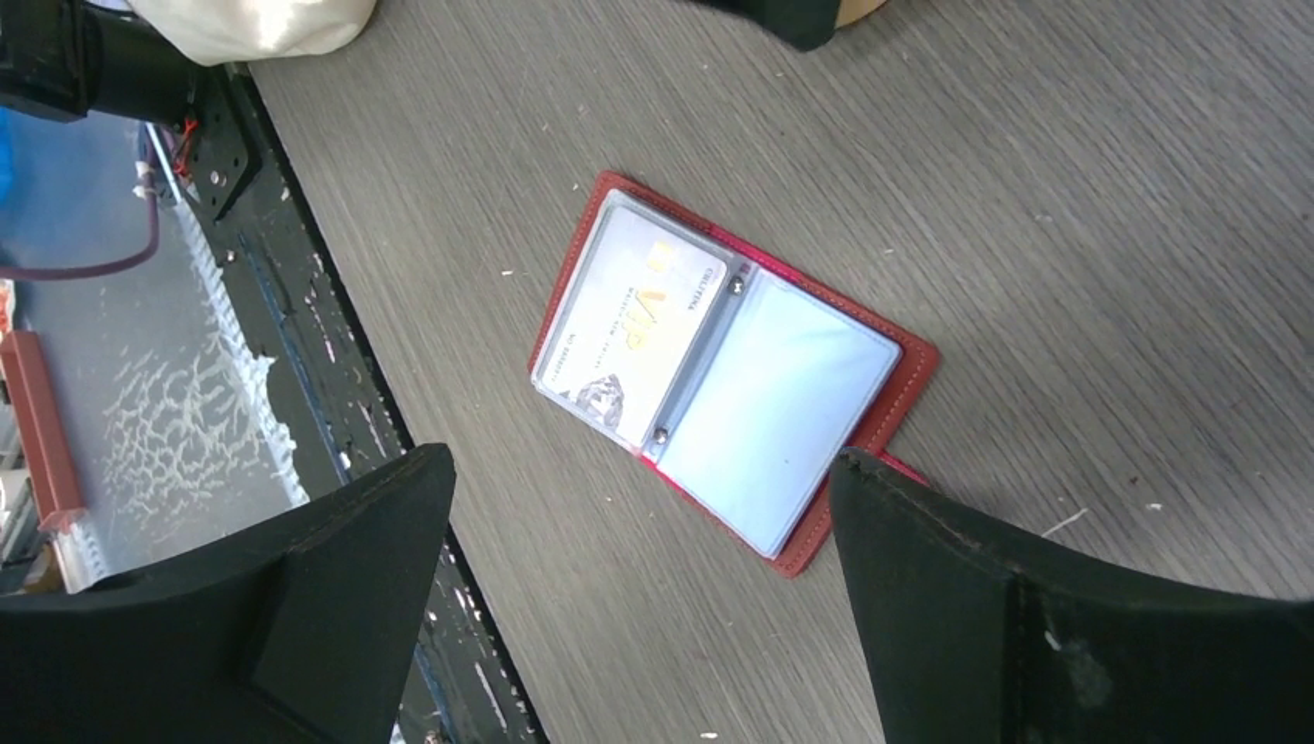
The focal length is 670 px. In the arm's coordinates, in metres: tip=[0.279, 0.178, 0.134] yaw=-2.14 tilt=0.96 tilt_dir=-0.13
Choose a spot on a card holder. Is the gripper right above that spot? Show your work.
Card holder: pixel (804, 372)
Spot straight below the gripper: (799, 420)
Error right in the picture ≈ 0.002 m
Error up in the picture ≈ 0.018 m
Picture right, in the arm's axes = (cos(yaw), sin(yaw)) = (cos(-2.14), sin(-2.14)) = (-0.539, -0.842)
Picture up, in the arm's axes = (-sin(yaw), cos(yaw)) = (0.842, -0.539)
Move = error right * picture right + error up * picture up = 0.002 * (-0.539, -0.842) + 0.018 * (0.842, -0.539) = (0.014, -0.011) m
Goal = tip + move = (0.279, 0.178) + (0.014, -0.011) = (0.293, 0.167) m
Length of the move = sqrt(0.014^2 + (-0.011)^2) = 0.018 m
Lined up (within 0.02 m)? 0.018 < 0.02, so yes
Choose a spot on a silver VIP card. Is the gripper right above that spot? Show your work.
Silver VIP card: pixel (650, 278)
Spot straight below the gripper: (799, 420)
Error right in the picture ≈ -0.060 m
Error up in the picture ≈ 0.054 m
Picture right, in the arm's axes = (cos(yaw), sin(yaw)) = (cos(-2.14), sin(-2.14)) = (-0.539, -0.842)
Picture up, in the arm's axes = (-sin(yaw), cos(yaw)) = (0.842, -0.539)
Move = error right * picture right + error up * picture up = -0.060 * (-0.539, -0.842) + 0.054 * (0.842, -0.539) = (0.078, 0.021) m
Goal = tip + move = (0.279, 0.178) + (0.078, 0.021) = (0.357, 0.199) m
Length of the move = sqrt(0.078^2 + 0.021^2) = 0.081 m
Lined up (within 0.02 m)? 0.081 >= 0.02, so no
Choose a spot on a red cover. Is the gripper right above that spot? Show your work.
Red cover: pixel (919, 360)
Spot straight below the gripper: (799, 420)
Error right in the picture ≈ 0.041 m
Error up in the picture ≈ 0.021 m
Picture right, in the arm's axes = (cos(yaw), sin(yaw)) = (cos(-2.14), sin(-2.14)) = (-0.539, -0.842)
Picture up, in the arm's axes = (-sin(yaw), cos(yaw)) = (0.842, -0.539)
Move = error right * picture right + error up * picture up = 0.041 * (-0.539, -0.842) + 0.021 * (0.842, -0.539) = (-0.004, -0.046) m
Goal = tip + move = (0.279, 0.178) + (-0.004, -0.046) = (0.275, 0.132) m
Length of the move = sqrt((-0.004)^2 + (-0.046)^2) = 0.046 m
Lined up (within 0.02 m)? 0.046 >= 0.02, so no
